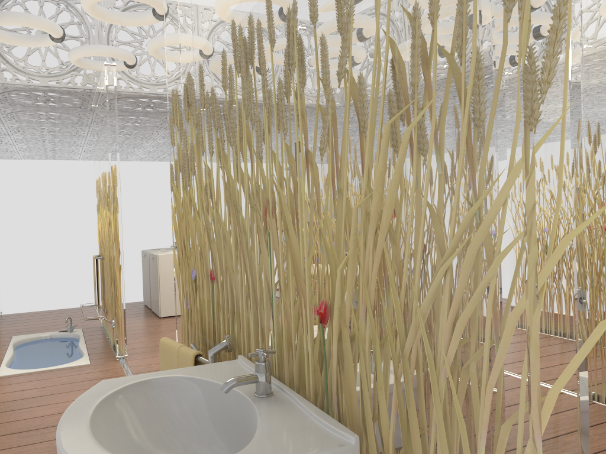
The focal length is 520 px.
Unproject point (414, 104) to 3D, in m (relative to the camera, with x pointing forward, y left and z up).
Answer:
(0.69, -0.15, 0.16)

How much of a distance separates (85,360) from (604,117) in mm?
4374

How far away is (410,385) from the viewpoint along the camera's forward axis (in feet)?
2.35

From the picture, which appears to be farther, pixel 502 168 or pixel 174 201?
pixel 174 201

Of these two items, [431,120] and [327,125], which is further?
[327,125]

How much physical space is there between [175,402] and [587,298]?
2.85 metres

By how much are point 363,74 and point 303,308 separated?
462 mm

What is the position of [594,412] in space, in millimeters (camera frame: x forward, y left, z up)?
(3054, -1696, -1083)

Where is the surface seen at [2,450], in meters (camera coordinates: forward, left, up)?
(2.82, 1.61, -1.20)

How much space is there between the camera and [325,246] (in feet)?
3.05

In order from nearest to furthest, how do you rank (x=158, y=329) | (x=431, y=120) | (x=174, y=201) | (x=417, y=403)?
(x=431, y=120)
(x=417, y=403)
(x=174, y=201)
(x=158, y=329)

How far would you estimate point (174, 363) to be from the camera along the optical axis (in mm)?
1638

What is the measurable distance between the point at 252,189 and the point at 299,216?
271mm

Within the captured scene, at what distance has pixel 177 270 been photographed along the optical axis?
2.09 meters

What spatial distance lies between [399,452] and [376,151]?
1.43 ft

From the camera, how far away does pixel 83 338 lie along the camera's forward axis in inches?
216

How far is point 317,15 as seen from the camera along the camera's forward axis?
3.03ft

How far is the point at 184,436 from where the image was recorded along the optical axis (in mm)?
1181

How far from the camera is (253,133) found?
1.24 meters

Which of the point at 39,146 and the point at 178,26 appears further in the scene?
the point at 39,146

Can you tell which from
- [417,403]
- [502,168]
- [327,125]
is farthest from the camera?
[327,125]

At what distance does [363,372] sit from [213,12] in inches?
44.5

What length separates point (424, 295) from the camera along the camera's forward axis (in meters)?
0.68
